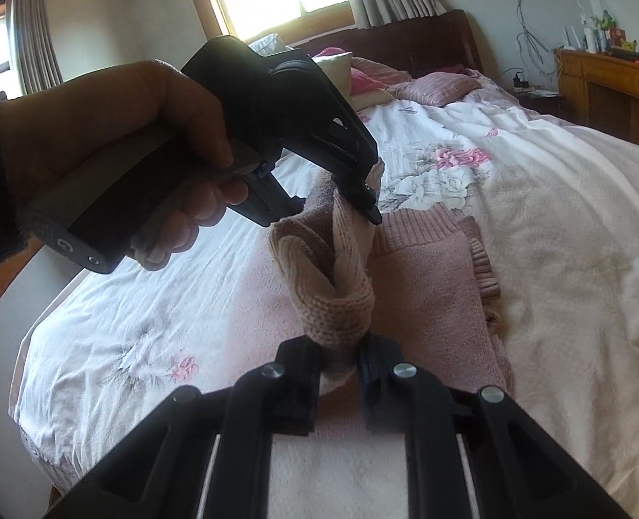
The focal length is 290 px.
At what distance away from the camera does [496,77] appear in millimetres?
1415

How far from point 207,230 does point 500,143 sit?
652mm

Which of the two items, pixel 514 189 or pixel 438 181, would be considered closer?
pixel 514 189

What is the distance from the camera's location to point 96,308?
0.493 m

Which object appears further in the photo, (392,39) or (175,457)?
(392,39)

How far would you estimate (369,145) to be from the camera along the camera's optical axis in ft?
0.611

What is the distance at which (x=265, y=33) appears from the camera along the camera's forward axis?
1.533m

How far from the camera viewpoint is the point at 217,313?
0.361 metres

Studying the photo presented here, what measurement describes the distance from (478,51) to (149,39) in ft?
8.246

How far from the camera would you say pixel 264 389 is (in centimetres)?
7.4

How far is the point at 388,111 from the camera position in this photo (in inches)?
36.13

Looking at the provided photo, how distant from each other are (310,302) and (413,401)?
0.051m

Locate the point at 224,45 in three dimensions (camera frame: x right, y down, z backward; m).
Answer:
(-0.055, -0.118, -0.120)

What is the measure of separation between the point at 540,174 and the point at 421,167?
0.710 feet

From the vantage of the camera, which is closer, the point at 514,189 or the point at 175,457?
the point at 175,457

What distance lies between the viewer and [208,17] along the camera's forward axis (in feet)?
4.646

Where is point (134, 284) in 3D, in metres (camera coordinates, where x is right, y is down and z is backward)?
(-0.402, 0.057, -0.525)
